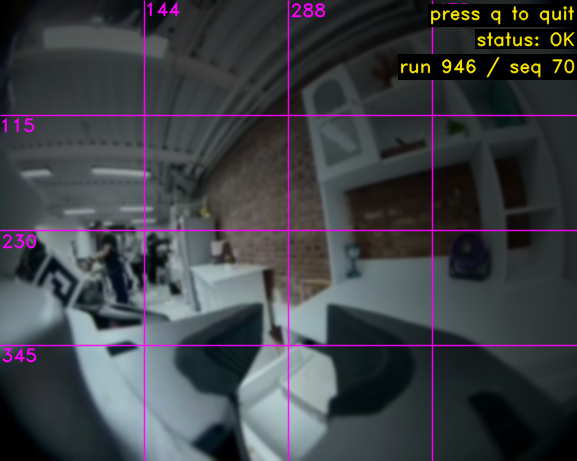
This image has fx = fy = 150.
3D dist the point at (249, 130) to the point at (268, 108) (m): 0.4
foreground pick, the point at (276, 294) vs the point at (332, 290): point at (332, 290)
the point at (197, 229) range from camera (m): 2.2
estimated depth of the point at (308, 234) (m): 1.2
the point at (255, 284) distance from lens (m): 1.4
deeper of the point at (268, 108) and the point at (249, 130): point at (249, 130)
